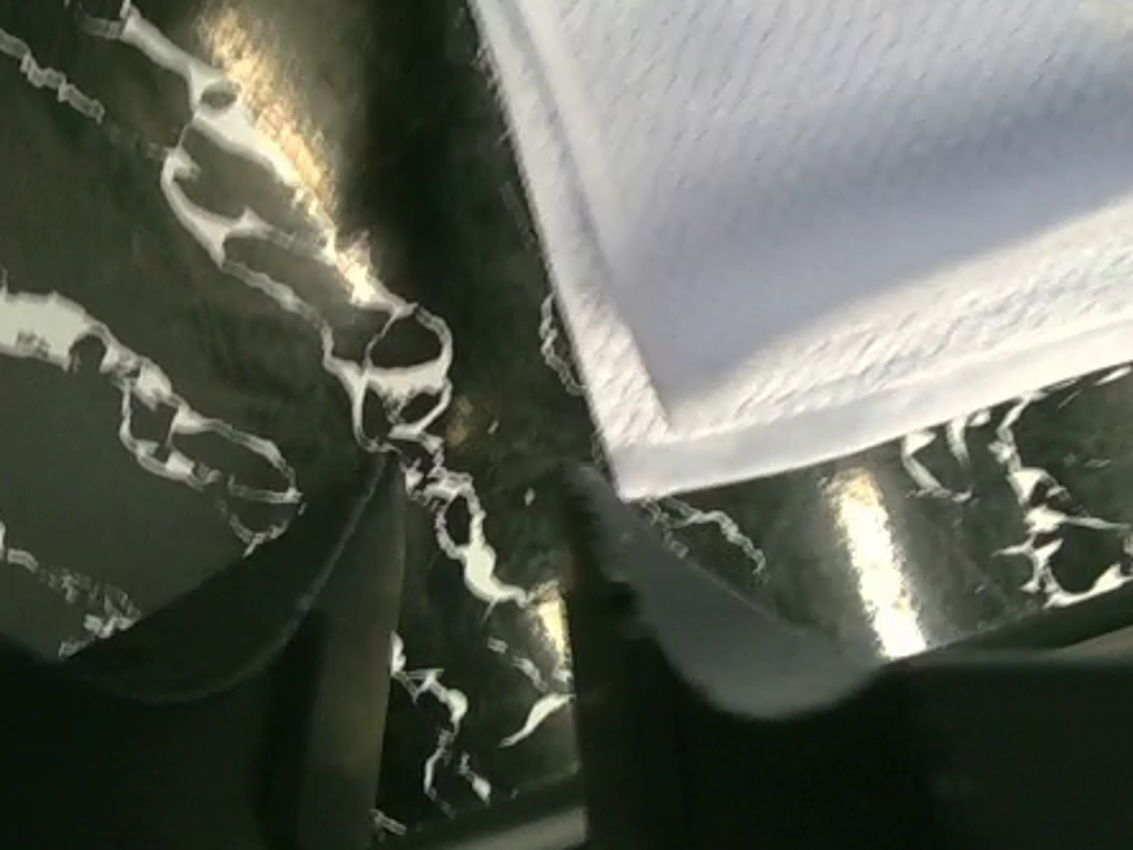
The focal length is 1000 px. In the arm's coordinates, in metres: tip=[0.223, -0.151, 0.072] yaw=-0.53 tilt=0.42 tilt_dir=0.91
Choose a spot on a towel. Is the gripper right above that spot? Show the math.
Towel: at (891, 37)
Going straight down, the gripper lands at: (464, 310)
Error right in the picture ≈ 0.081 m
Error up in the picture ≈ 0.056 m
Picture right, in the arm's axes = (cos(yaw), sin(yaw)) = (cos(-0.53), sin(-0.53)) = (0.863, -0.506)
Picture up, in the arm's axes = (-sin(yaw), cos(yaw)) = (0.506, 0.863)
Move = error right · picture right + error up · picture up = 0.081 · (0.863, -0.506) + 0.056 · (0.506, 0.863) = (0.098, 0.007) m
Goal = tip + move = (0.223, -0.151) + (0.098, 0.007) = (0.321, -0.144) m
Length of the move = √(0.098² + 0.007²) = 0.098 m
Lined up (within 0.02 m)? 0.098 ≥ 0.02, so no
